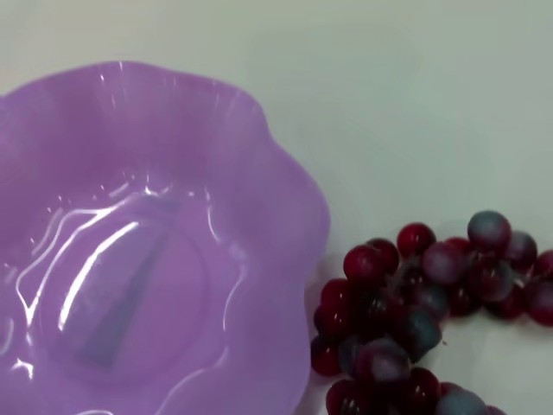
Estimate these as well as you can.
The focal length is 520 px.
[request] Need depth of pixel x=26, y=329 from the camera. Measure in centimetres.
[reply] 28
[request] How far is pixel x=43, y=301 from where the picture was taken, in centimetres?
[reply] 29
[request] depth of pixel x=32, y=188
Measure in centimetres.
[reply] 29
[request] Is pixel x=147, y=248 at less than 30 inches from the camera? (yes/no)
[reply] Yes.
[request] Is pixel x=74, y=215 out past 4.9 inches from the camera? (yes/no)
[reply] Yes.
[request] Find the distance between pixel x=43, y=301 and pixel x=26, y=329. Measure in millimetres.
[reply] 17
